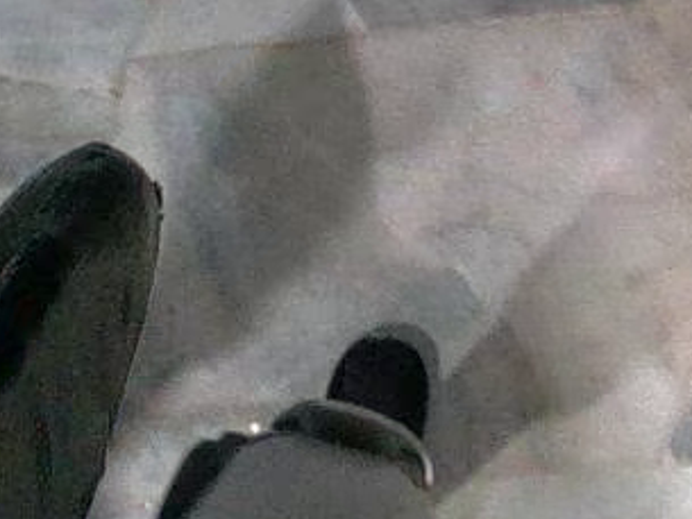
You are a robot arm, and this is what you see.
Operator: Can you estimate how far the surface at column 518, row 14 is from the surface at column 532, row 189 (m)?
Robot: 0.120 meters
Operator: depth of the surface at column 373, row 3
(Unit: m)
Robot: 0.632 meters
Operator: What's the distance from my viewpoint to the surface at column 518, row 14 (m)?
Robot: 0.620 meters
